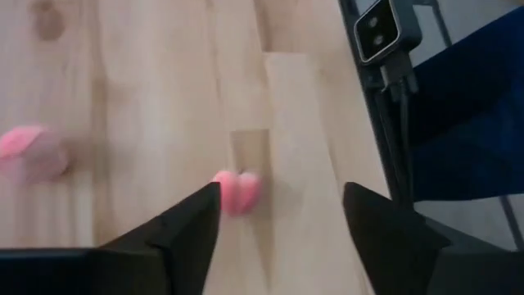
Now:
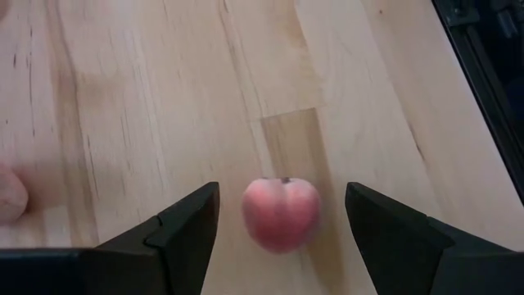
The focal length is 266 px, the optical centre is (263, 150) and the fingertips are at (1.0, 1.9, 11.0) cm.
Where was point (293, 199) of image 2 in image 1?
[245, 184]
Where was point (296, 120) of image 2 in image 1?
[255, 135]
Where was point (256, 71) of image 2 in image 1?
[232, 98]
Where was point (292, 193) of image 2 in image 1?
[244, 181]
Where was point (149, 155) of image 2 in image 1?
[152, 144]
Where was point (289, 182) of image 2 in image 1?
[243, 173]
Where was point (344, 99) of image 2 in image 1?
[288, 126]
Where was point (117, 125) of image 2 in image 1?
[132, 121]
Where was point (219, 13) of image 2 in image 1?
[212, 53]
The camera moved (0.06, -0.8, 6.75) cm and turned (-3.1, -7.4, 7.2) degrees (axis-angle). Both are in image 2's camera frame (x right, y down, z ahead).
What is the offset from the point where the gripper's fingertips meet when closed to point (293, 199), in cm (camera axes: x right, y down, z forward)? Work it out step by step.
Same point in image 1: (245, 184)
Lens distortion: small
Corrected for the turn = (245, 184) rotated by (3.1, 7.4, -7.2) degrees = (283, 169)
Disparity in y = 169 - 199 = -30 px
Pixels from centre = 169 - 150 = 19 px
Depth = (focal length × move down - pixels from centre × move ahead) / disparity = (266 × (-0.8) - 19 × 6.75) / (-30) = (-212.8 - 128.25) / (-30) = -341.05 / (-30) = 11.4 cm
Right of the camera = (x - centre x) × depth / focal length = (293 - 263) × 11.4 / 266 = 1.3 cm
Down from the camera = (y - centre y) × depth / focal length = (199 - 150) × 11.4 / 266 = 2.1 cm
From the fingertips = (right, down, depth) - fingertips = (1.3, 2.1, 11.4) - (1.0, 1.9, 11.0) = (0.3, 0.2, 0.4) cm
Between the fingers? yes
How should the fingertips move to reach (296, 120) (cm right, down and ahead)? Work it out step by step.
Same point in image 1: (255, 135)
Lens distortion: small
Corrected for the turn = (255, 135) rotated by (3.1, 7.4, -7.2) degrees = (287, 119)
Disparity in x = 287 - 296 = -9 px, too small to triangulate
Depth ≈ 14.0 cm
Right of the camera = (x - centre x) × depth / focal length = (296 - 263) × 14.0 / 266 = 1.7 cm
Down from the camera = (y - centre y) × depth / focal length = (120 - 150) × 14.0 / 266 = -1.6 cm
From the fingertips = (right, down, depth) - fingertips = (1.7, -1.6, 14.0) - (1.0, 1.9, 11.0) = (0.7, -3.5, 3.0) cm
Between the fingers? no
